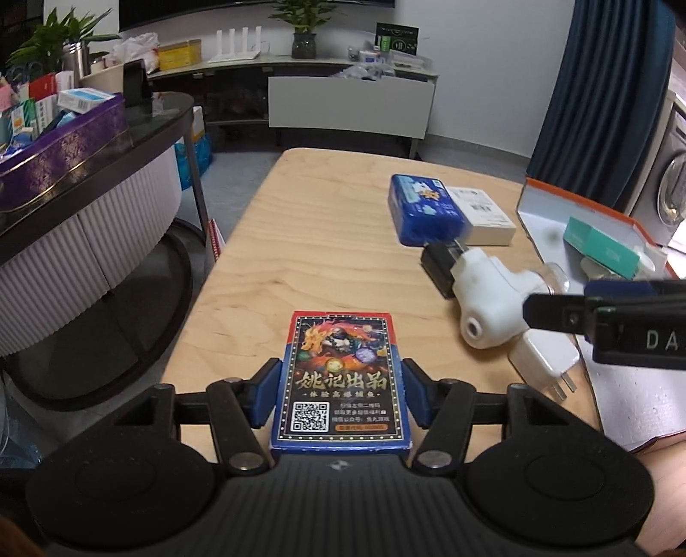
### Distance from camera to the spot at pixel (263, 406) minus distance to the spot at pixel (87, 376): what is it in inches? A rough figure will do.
-16in

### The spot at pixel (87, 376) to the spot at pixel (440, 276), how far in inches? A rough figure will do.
28in

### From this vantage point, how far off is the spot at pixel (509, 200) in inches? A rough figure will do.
15in

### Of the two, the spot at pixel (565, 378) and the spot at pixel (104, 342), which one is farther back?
The spot at pixel (104, 342)

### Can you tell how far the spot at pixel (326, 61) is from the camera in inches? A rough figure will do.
40in

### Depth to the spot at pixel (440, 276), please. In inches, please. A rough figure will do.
10in

